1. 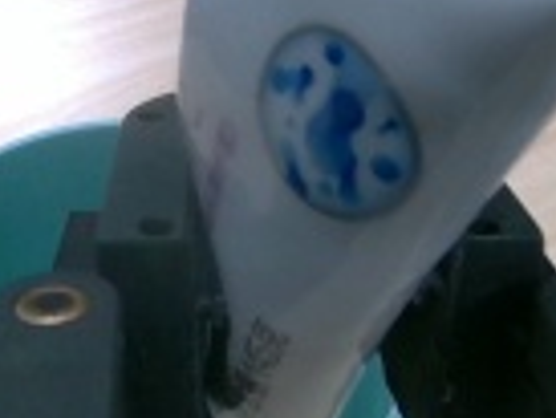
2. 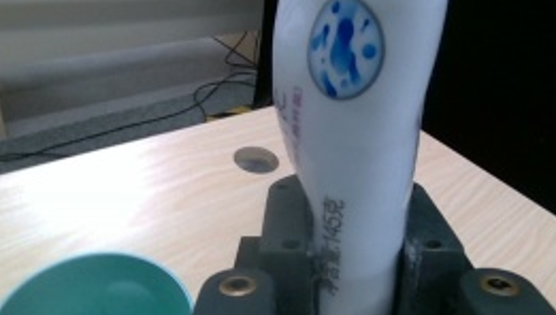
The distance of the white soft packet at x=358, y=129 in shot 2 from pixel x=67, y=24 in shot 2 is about 1.572 metres.
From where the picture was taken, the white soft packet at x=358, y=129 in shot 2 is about 0.071 metres away.
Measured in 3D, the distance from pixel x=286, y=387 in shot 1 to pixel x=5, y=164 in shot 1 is 0.095 metres.
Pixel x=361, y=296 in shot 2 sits 0.080 metres from the camera.
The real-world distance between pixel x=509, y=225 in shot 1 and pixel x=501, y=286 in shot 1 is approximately 0.005 metres.
